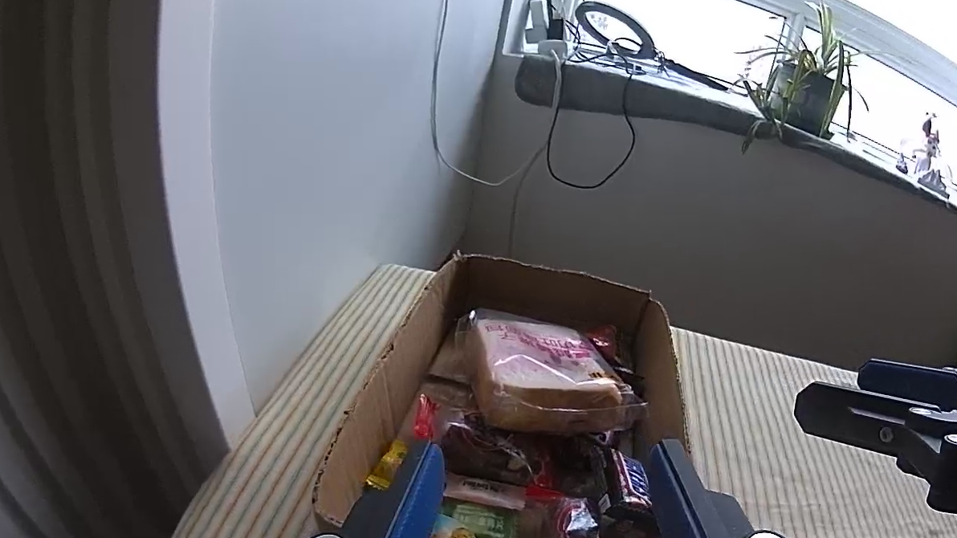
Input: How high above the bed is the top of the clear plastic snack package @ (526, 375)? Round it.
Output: 6 centimeters
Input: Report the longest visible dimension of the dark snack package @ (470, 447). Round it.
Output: 6 centimeters
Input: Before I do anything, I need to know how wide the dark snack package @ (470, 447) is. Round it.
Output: 3 centimeters
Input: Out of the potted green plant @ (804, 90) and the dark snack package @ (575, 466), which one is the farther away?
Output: The potted green plant
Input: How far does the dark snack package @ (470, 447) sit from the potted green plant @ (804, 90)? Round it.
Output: 76 centimeters
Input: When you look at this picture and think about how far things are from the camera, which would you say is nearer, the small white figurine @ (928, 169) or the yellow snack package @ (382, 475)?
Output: The yellow snack package
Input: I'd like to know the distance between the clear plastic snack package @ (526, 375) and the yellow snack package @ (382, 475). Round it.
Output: 10 centimeters
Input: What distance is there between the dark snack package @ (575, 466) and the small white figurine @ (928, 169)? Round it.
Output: 103 centimeters
